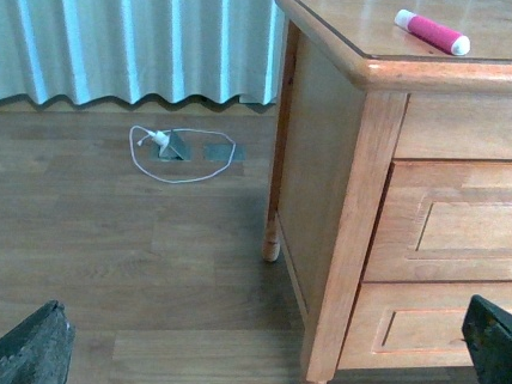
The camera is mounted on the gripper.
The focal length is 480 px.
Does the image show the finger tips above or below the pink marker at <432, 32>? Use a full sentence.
In the image, the finger tips are below the pink marker at <432, 32>.
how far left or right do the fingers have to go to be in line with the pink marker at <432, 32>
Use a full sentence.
Seen from the wrist camera, the pink marker at <432, 32> is offset from the fingertips by 18.7 centimetres to the right.
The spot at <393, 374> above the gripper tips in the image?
No.
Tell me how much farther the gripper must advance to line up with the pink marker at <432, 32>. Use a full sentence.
Projected onto the approach axis, the distance from the fingertips to the pink marker at <432, 32> comes to 37.7 centimetres.
